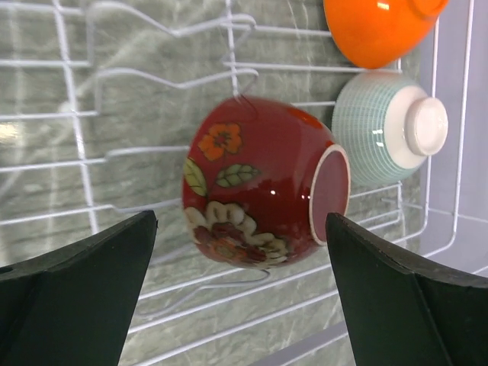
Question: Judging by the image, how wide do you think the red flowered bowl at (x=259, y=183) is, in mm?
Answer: 104 mm

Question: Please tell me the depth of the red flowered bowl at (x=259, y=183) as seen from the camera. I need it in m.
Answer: 0.150 m

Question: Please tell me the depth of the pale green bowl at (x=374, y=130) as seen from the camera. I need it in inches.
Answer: 9.9 in

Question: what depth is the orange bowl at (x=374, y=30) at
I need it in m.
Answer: 0.243 m

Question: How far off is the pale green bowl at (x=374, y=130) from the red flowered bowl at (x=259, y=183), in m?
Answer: 0.149 m

